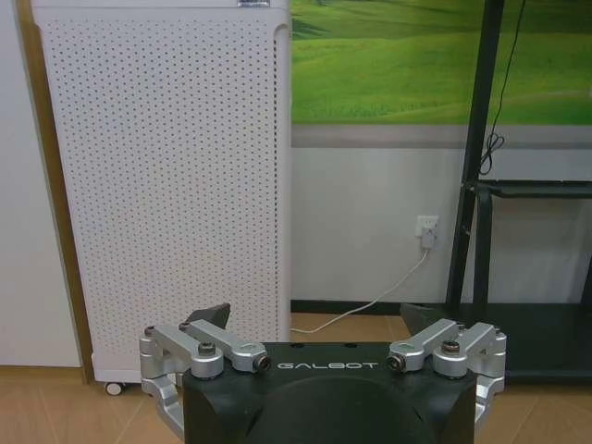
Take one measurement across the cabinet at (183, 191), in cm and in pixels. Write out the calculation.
Real size ≈ 55.5 cm
Edges: (67, 191), (288, 191)
Size in the image = 288 − 67 = 221 px
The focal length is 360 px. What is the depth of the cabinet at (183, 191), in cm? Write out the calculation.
Depth = focal length × real size ÷ size in the image = 360 × 55.5 ÷ 221 = 90.4 cm
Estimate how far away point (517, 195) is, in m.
1.08
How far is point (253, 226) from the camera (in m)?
0.91
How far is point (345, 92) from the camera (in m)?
1.31
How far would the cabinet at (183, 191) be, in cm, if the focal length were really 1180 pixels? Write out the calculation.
Depth = focal length × real size ÷ size in the image = 1180 × 55.5 ÷ 221 = 296.3 cm
